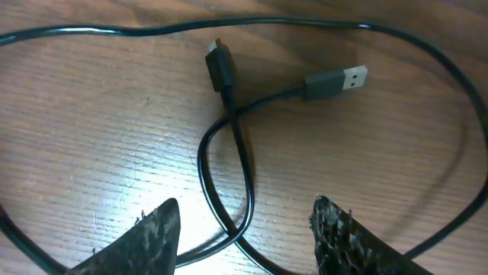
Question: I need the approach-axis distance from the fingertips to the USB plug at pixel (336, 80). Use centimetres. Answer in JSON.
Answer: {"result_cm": 7}

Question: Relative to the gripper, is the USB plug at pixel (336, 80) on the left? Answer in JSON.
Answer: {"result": false}

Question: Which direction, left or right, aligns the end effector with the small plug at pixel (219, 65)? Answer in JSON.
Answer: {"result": "left"}

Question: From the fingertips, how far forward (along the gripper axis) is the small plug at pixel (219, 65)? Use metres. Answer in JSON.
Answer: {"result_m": 0.07}

